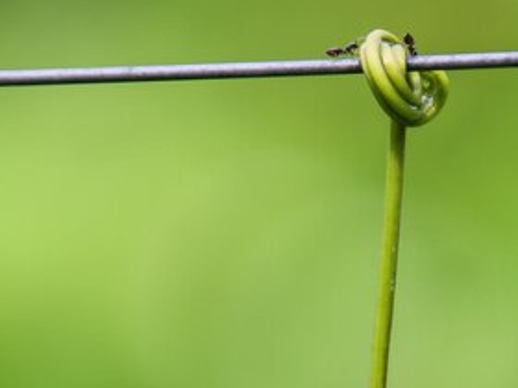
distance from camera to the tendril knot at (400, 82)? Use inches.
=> 11.6 in
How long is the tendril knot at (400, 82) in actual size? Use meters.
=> 0.014 m
